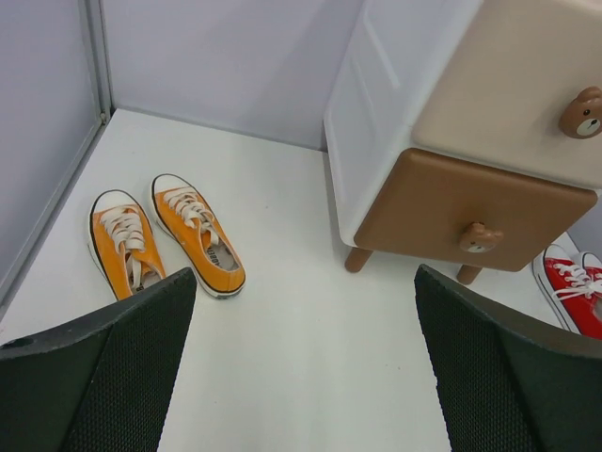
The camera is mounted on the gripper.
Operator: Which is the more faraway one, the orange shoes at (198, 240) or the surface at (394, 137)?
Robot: orange shoes at (198, 240)
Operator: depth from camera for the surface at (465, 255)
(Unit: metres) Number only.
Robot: 0.588
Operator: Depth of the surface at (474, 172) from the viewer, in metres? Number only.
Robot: 0.460
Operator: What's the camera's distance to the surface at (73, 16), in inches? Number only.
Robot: 24.0
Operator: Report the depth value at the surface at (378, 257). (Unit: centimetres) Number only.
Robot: 69.3
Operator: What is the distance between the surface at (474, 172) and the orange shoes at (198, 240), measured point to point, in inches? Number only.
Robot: 15.1
